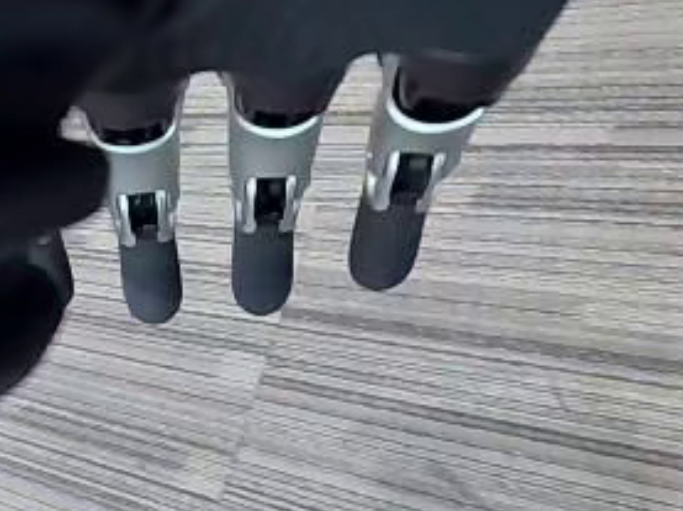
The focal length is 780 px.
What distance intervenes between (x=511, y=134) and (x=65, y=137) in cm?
65.1

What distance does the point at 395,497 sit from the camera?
22.92 inches

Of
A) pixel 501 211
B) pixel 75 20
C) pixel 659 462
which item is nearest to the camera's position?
pixel 75 20

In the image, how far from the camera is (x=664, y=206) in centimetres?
63.1

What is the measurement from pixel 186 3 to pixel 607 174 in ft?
2.021

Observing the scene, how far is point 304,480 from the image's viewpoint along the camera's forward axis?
0.606 meters

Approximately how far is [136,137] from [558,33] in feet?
2.057

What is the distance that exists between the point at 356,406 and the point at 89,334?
283 mm

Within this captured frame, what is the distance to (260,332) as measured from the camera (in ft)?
2.234

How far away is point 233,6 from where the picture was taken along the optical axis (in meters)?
0.079

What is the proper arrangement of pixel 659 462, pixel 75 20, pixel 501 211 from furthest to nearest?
pixel 501 211 > pixel 659 462 > pixel 75 20

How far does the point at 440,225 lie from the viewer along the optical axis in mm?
676

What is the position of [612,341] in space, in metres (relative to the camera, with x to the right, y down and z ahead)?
(0.178, 0.063, 0.596)

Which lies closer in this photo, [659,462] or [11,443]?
[659,462]

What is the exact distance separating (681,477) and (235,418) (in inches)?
12.19

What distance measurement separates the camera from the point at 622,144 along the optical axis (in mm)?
663

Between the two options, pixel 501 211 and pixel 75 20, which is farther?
pixel 501 211

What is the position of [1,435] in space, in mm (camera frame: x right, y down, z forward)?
(-333, 172, 717)

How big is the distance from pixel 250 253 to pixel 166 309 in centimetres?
2.8

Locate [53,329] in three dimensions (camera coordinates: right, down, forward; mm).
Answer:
(-26, 6, 68)

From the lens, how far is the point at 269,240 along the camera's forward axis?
7.15 inches

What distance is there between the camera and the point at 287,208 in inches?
6.95

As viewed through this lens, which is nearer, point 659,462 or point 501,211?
point 659,462
